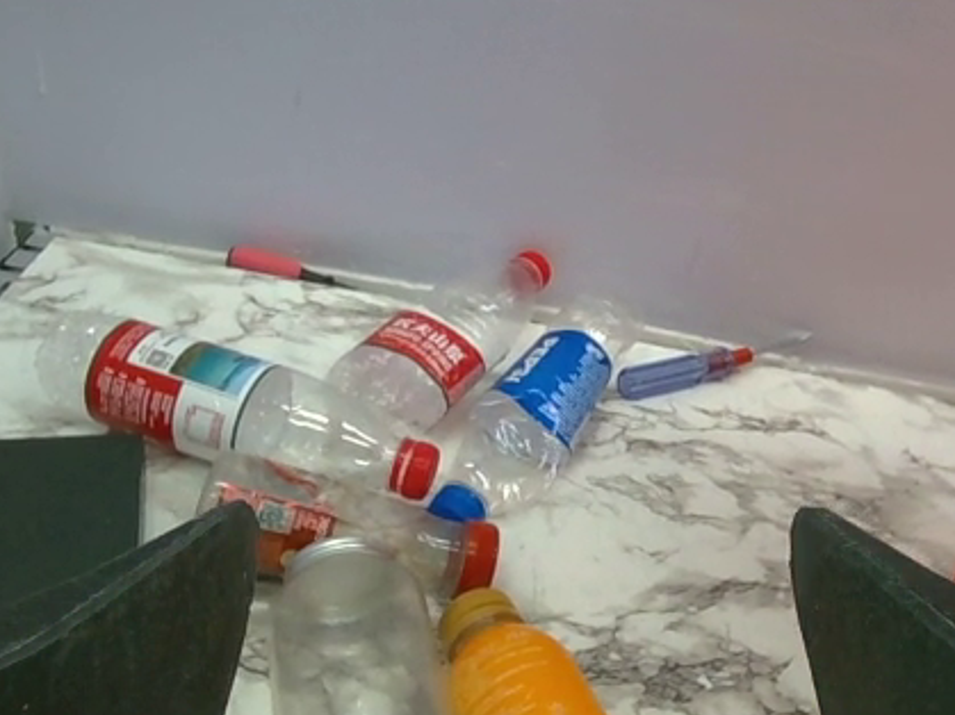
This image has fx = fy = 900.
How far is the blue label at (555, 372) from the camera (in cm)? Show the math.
True span ≈ 5.6 cm
Edge pixels: (528, 351), (596, 405)
Span in the image = √((596 − 528)² + (405 − 351)²) = 87 px
Distance = focal length × true span ÷ span in the image = 900 × 5.6 ÷ 87 = 57.9 cm
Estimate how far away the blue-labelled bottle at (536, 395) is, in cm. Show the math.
True span ≈ 5.9 cm
Edge pixels: (506, 373), (582, 428)
Span in the image = √((582 − 506)² + (428 − 373)²) = 94 px
Distance = focal length × true span ÷ span in the image = 900 × 5.9 ÷ 94 = 56.5 cm
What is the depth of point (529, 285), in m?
0.683
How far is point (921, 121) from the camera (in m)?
0.618
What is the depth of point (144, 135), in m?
0.639
